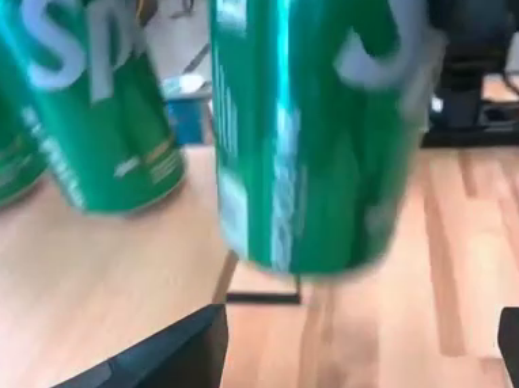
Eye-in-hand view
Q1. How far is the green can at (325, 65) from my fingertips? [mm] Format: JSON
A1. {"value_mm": 63}

